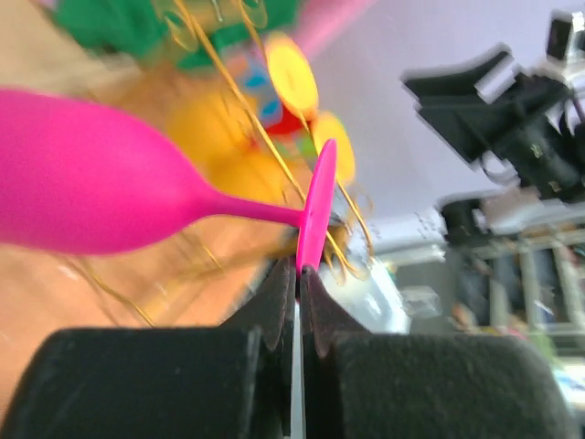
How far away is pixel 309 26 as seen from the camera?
617 mm

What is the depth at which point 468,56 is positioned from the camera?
2.383 feet

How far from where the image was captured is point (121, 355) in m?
0.032

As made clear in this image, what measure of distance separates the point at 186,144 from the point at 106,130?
0.283m

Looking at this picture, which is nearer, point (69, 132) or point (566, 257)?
point (69, 132)

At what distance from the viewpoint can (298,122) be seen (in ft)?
1.188

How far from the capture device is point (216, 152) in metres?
0.411

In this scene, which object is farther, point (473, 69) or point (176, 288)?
point (176, 288)

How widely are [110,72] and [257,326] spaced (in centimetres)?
56.1

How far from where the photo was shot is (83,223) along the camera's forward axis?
13.4cm

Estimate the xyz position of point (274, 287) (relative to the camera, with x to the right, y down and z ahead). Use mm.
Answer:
(-7, 20, 108)

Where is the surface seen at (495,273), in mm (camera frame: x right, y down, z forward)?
(2109, 546, 3781)

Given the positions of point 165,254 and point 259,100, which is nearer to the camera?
point 259,100

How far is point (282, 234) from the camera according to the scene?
810mm

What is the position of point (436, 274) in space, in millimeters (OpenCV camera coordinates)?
(1311, 494, 3378)

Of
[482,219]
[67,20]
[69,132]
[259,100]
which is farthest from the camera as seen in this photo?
[482,219]

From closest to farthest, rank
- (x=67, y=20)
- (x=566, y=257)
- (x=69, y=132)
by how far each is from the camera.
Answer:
(x=69, y=132)
(x=67, y=20)
(x=566, y=257)

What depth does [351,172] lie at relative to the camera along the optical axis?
394mm

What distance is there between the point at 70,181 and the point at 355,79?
0.811 m

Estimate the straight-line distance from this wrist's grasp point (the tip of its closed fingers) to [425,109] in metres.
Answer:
0.252

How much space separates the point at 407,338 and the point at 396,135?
0.909 meters

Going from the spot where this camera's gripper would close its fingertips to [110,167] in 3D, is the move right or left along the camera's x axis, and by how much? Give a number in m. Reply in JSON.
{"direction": "left", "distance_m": 0.071}

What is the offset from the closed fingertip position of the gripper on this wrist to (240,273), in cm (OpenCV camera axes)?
(-10.9, 7.9, 53.3)

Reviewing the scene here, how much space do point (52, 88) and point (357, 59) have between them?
606 mm

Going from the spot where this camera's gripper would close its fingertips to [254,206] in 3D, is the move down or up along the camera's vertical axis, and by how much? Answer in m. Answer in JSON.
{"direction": "up", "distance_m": 0.026}

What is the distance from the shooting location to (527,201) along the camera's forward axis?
52.9cm

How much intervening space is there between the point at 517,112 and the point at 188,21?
0.289 meters
